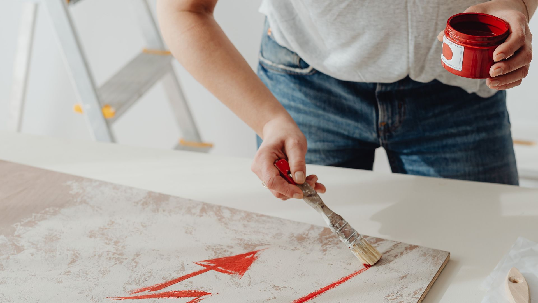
### Need depth of the red paint jar at [472, 43] from the camera.
Options: 82 cm | 54 cm
82 cm

### Need depth of the paintbrush at [333, 219] from the camera.
Options: 95 cm | 190 cm | 47 cm
95 cm

### Need depth of the blue jeans from the camera.
Options: 231 cm | 114 cm
114 cm

### Need depth of pixel [287, 244] from the camera.
Options: 215 cm | 98 cm
98 cm

### Need depth of pixel [339, 43] from the camera.
Options: 109 cm | 210 cm
109 cm

### Need depth of pixel [220, 197] from the camera.
Options: 112 cm | 32 cm | 17 cm | 60 cm
112 cm

### Straight-line distance, the blue jeans at [393, 121] to the paintbrush at [333, 219]?
Options: 45 cm | 26 cm
26 cm

### What's the range from the camera to pixel [457, 137]?
Options: 60 cm | 116 cm
116 cm

